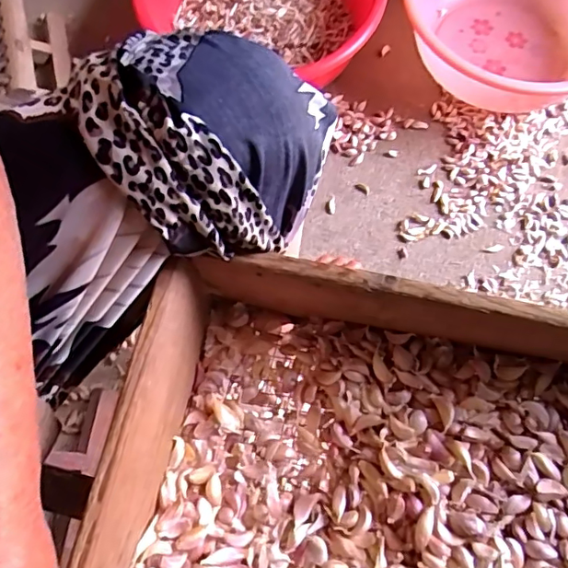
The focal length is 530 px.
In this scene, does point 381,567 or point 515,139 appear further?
point 515,139

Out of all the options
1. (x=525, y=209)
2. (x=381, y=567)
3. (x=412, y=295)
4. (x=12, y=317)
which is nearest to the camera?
(x=12, y=317)

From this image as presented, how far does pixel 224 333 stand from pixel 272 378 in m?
0.051

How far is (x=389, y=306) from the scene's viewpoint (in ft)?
1.087

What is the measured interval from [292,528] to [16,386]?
21.6 cm

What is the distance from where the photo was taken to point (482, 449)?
1.195ft

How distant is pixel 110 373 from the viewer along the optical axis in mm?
737

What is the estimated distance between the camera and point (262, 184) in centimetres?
29.2

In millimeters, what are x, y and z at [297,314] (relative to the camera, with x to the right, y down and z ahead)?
(11, 23, 412)

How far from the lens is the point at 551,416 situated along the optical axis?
363 mm

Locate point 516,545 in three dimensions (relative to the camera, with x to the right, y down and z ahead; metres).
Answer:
(0.153, 0.171, 0.347)

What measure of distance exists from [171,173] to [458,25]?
80.1cm

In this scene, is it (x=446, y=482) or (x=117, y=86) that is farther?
(x=446, y=482)

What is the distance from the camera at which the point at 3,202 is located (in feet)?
0.846

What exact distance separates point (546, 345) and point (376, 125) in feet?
1.866

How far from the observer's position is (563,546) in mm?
342

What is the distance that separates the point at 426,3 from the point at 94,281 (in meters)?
0.840

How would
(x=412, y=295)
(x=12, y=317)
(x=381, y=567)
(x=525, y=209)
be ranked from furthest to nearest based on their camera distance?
(x=525, y=209)
(x=381, y=567)
(x=412, y=295)
(x=12, y=317)

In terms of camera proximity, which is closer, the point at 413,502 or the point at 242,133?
the point at 242,133

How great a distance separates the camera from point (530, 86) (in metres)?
0.694

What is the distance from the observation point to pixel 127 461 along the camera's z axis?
305 mm

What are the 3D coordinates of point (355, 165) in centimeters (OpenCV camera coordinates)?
(11.4, -18.7, 81.6)

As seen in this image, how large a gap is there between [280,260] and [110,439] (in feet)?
0.451
